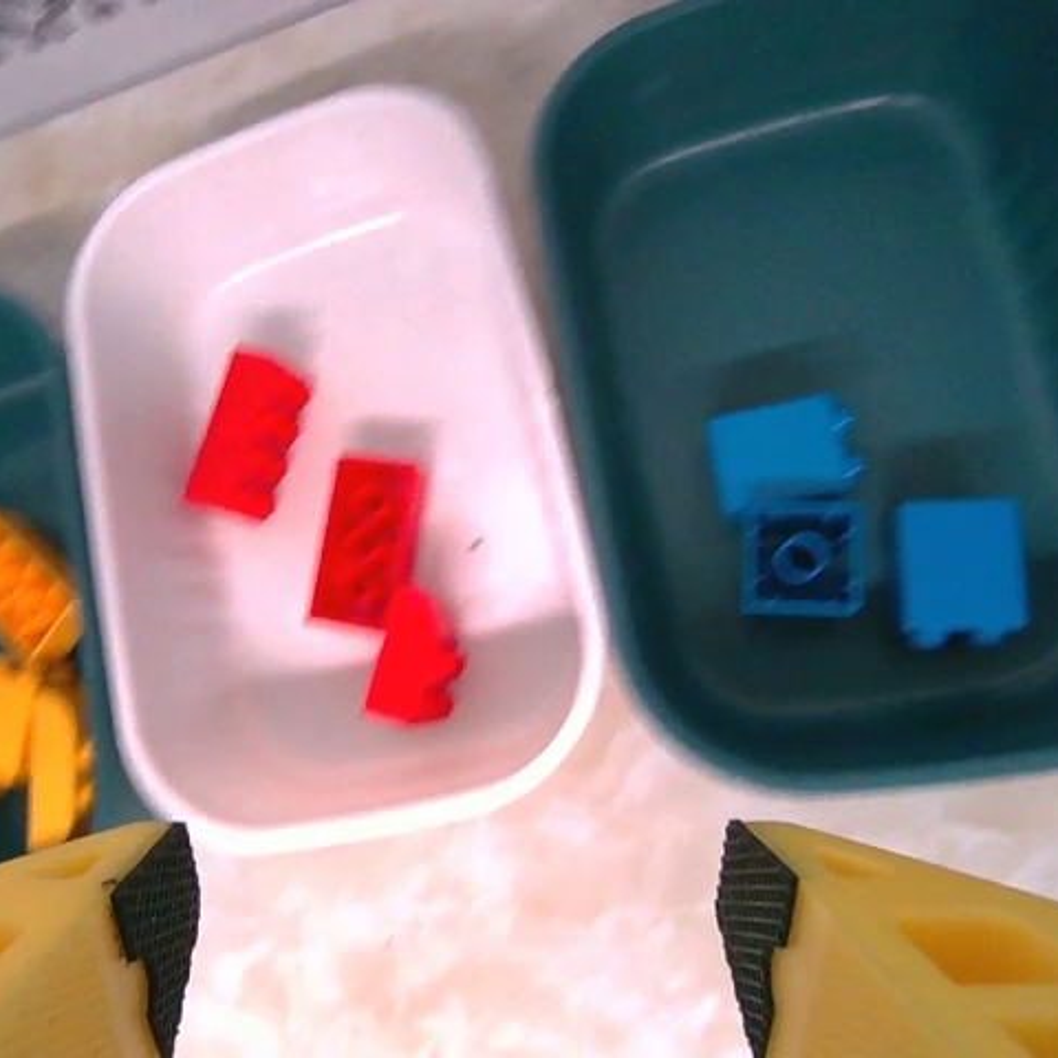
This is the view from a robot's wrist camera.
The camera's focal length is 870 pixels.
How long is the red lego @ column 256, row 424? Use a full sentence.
In the real world, the longest dimension of the red lego @ column 256, row 424 is about 5.9 centimeters.

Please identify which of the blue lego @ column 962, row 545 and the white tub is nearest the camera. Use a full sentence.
Comparing the blue lego @ column 962, row 545 with the white tub, the nearer to the camera is the blue lego.

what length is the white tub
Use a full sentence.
The overall length of the white tub works out to 24.5 centimeters.

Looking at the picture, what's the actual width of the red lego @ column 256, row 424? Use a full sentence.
The red lego @ column 256, row 424 is approximately 3.2 centimeters in width.

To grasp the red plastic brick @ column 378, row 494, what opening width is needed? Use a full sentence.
Width-wise, the red plastic brick @ column 378, row 494 comes in at 3.5 centimeters.

